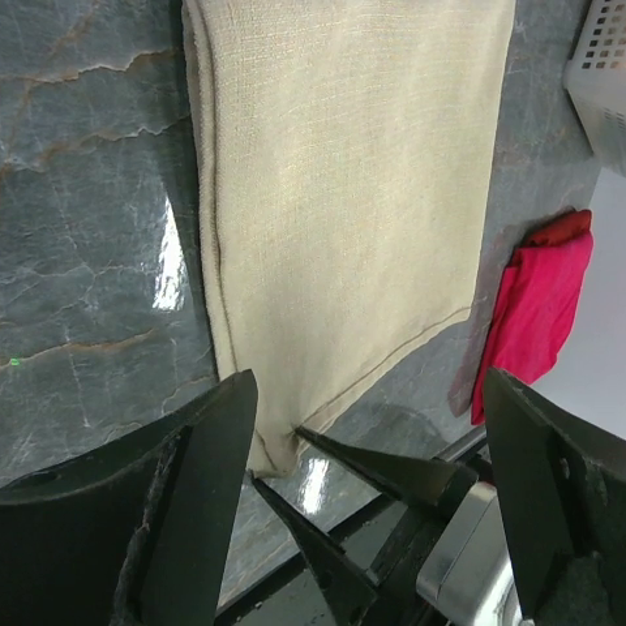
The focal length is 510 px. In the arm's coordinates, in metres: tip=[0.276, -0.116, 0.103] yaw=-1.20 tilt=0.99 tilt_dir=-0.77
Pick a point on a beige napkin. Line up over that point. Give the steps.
Beige napkin: at (344, 114)
Spot straight below the gripper: (164, 290)
Offset right in the image ≈ 0.100 m
Offset up in the image ≈ 0.053 m
Image right, in the arm's axes = (cos(yaw), sin(yaw)) = (cos(-1.20), sin(-1.20)) = (0.362, -0.932)
Image up, in the arm's axes = (-sin(yaw), cos(yaw)) = (0.932, 0.362)
Move = offset right × image right + offset up × image up = 0.100 × (0.362, -0.932) + 0.053 × (0.932, 0.362) = (0.086, -0.074) m
Target = tip + move = (0.276, -0.116) + (0.086, -0.074) = (0.362, -0.190) m
Length of the move = √(0.086² + (-0.074)²) = 0.113 m
Already lined up (within 0.02 m)? 0.113 ≥ 0.02, so no
